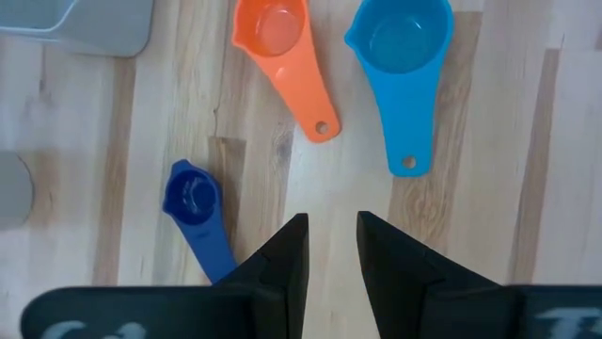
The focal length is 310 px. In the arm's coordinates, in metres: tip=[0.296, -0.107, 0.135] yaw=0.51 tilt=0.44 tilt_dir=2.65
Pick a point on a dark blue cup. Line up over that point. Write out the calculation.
Dark blue cup: pixel (193, 203)
Where the gripper would land: (360, 198)
Error right in the image ≈ -0.153 m
Error up in the image ≈ -0.006 m
Image right, in the arm's axes = (cos(yaw), sin(yaw)) = (cos(0.51), sin(0.51)) = (0.873, 0.488)
Image up, in the arm's axes = (-sin(yaw), cos(yaw)) = (-0.488, 0.873)
Move = error right × image right + error up × image up = -0.153 × (0.873, 0.488) + (-0.006) × (-0.488, 0.873) = (-0.131, -0.080) m
Target = tip + move = (0.296, -0.107) + (-0.131, -0.080) = (0.165, -0.187) m
Distance to move = √((-0.131)² + (-0.080)²) = 0.153 m
Lined up already (within 0.02 m)? 0.153 ≥ 0.02, so no
